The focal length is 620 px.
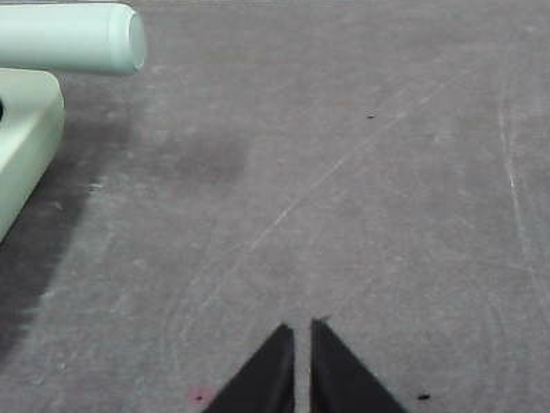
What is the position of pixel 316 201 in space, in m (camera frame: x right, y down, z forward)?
(0.024, -0.003, 0.357)

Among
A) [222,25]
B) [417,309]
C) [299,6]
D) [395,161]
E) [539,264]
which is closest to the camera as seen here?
[417,309]

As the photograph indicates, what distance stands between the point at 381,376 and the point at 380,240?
0.291ft

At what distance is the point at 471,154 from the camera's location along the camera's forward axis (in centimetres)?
39.6

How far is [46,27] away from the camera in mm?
263

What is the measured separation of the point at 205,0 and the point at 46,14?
42.8 centimetres

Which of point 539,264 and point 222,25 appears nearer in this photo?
point 539,264

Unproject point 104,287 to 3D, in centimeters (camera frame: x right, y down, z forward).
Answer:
(-8.1, 3.9, 30.4)

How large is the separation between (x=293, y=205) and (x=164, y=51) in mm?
261

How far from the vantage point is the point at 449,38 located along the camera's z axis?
1.846ft

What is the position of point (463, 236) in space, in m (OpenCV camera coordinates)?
(0.100, 0.016, 0.327)

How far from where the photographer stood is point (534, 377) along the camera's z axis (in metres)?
0.252

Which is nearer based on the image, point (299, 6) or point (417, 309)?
point (417, 309)

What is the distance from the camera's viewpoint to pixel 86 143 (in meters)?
0.419

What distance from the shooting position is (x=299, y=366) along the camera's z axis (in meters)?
0.259

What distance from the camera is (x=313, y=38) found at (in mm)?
573

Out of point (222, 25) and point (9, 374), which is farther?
point (222, 25)

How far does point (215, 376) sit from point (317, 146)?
0.194 m

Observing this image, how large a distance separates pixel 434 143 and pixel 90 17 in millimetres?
235

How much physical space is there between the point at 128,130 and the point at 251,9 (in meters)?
0.273

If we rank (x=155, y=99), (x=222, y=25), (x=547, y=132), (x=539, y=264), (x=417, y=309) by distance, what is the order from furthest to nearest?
(x=222, y=25)
(x=155, y=99)
(x=547, y=132)
(x=539, y=264)
(x=417, y=309)

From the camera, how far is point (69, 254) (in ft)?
1.069

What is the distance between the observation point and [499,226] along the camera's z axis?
33.3 centimetres
